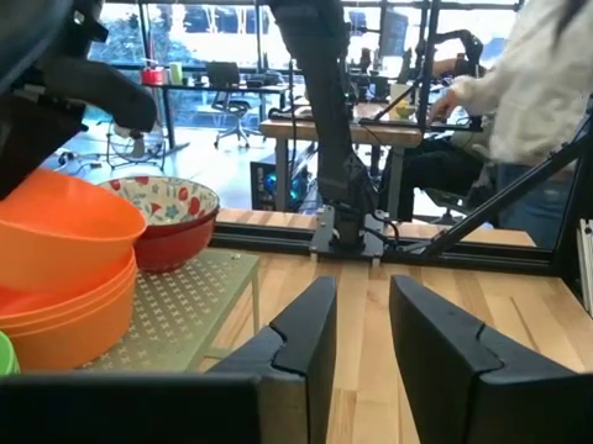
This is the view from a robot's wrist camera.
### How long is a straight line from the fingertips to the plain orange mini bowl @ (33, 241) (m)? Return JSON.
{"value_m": 0.217}

